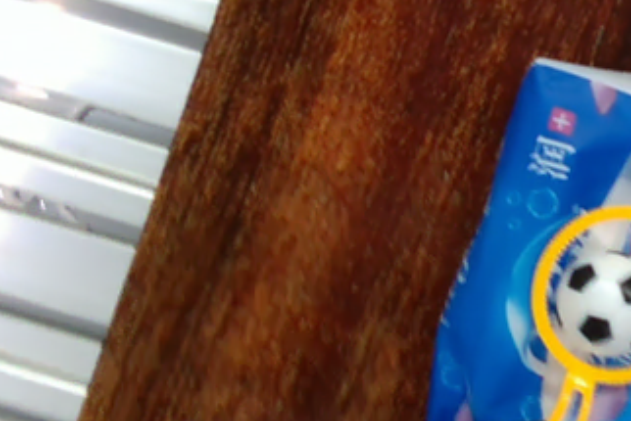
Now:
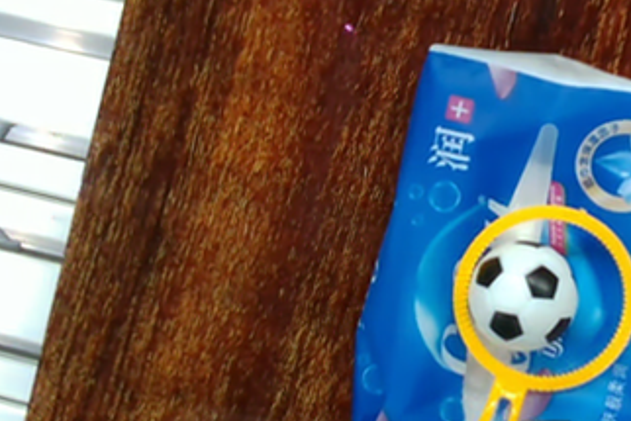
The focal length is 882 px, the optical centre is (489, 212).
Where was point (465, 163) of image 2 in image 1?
[565, 173]
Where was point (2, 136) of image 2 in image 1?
[81, 117]
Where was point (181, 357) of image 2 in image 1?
[250, 345]
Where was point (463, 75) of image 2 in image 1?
[567, 89]
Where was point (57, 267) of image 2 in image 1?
[131, 250]
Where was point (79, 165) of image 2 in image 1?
[162, 152]
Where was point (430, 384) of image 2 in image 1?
[513, 383]
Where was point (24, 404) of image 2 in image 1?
[84, 383]
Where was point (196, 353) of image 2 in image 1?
[266, 342]
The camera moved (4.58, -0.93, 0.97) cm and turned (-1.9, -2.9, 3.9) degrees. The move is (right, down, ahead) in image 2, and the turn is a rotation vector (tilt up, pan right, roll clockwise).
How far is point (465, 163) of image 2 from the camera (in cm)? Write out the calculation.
Same point in image 1: (565, 173)
Lens distortion: small
Without the rotation = (565, 173) rotated by (1.9, 2.9, -3.9) degrees = (607, 137)
Parallax in x = 607 - 465 = 142 px
Pixels from centre = 607 - 489 = 118 px
Depth = (focal length × move right - pixels from centre × move ahead) / parallax = (882 × 4.58 - 118 × 0.97) / 142 = (4039.56 - 114.46) / 142 = 3925.1 / 142 = 27.6 cm
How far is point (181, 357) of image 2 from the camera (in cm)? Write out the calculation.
Same point in image 1: (250, 345)
Lens distortion: small
Without the rotation = (250, 345) rotated by (1.9, 2.9, -3.9) degrees = (307, 328)
Parallax in x = 307 - 181 = 126 px
Pixels from centre = 307 - 489 = -182 px
Depth = (focal length × move right - pixels from centre × move ahead) / parallax = (882 × 4.58 - (-182) × 0.97) / 126 = (4039.56 - (-176.54)) / 126 = 4216.1 / 126 = 33.5 cm
